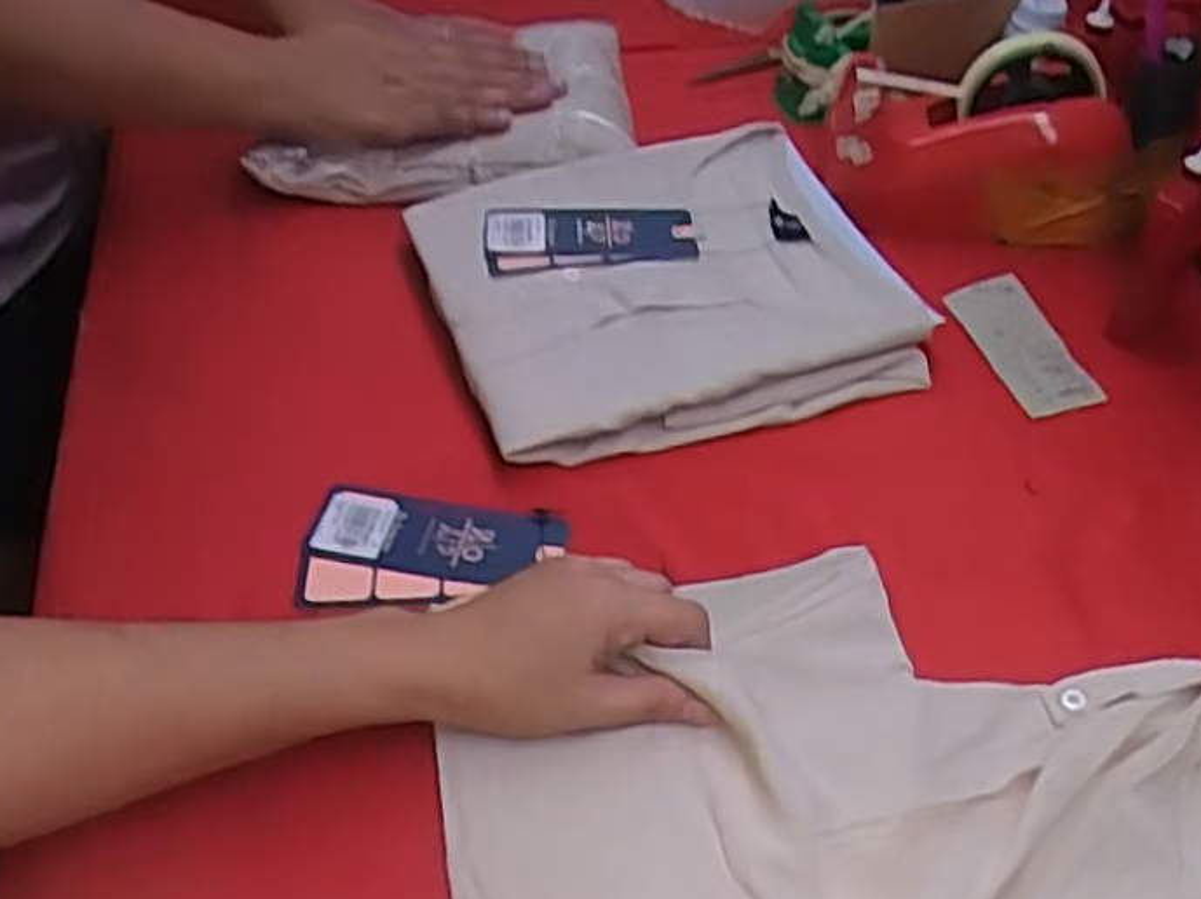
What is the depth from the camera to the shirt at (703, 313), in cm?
64.6
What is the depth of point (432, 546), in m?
0.52
